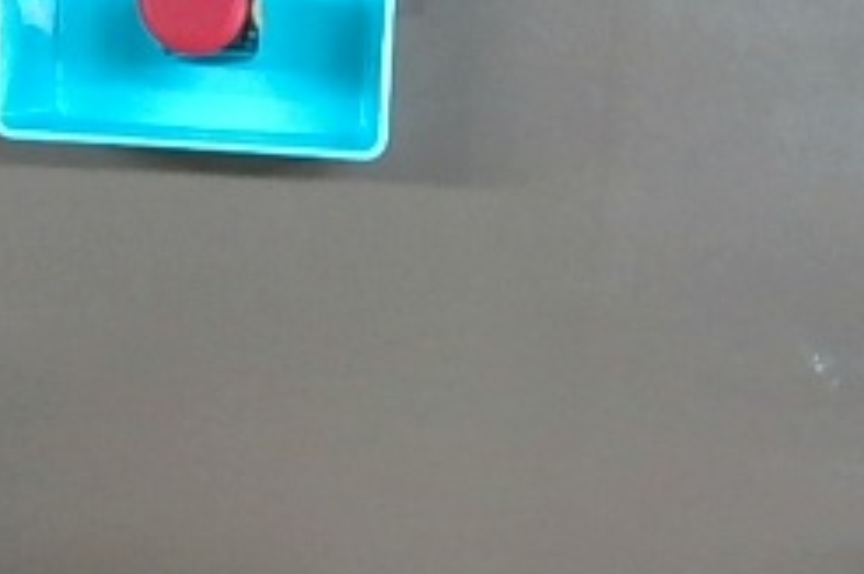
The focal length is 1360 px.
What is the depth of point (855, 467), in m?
0.60
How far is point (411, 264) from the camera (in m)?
0.57
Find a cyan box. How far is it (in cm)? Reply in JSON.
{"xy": [19, 61], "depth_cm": 50.8}
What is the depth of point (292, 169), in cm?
56.4
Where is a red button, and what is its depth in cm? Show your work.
Position in the image: (190, 1)
Edge pixels: (138, 3), (260, 3)
Size in pixels = 260 - 138 = 122 px
Actual size ≈ 4.3 cm
Depth = focal length · actual size / size in pixels = 1360 · 4.3 / 122 = 47.9 cm
